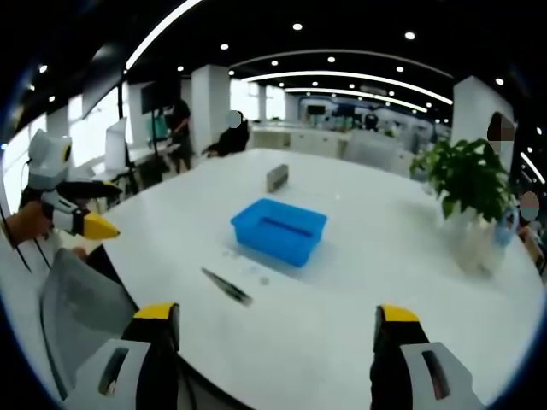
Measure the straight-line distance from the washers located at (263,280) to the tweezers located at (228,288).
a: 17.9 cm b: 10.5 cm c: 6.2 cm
c

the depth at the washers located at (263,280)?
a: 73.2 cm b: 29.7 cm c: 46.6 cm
b

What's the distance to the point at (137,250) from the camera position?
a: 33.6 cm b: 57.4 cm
a

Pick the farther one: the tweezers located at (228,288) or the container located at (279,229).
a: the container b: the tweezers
a

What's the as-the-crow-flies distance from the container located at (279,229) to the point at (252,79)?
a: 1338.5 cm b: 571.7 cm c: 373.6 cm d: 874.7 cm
b

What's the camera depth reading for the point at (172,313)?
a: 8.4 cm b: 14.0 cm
a

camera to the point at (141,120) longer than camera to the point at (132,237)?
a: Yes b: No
a

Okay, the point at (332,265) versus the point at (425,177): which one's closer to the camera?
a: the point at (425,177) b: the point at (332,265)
b

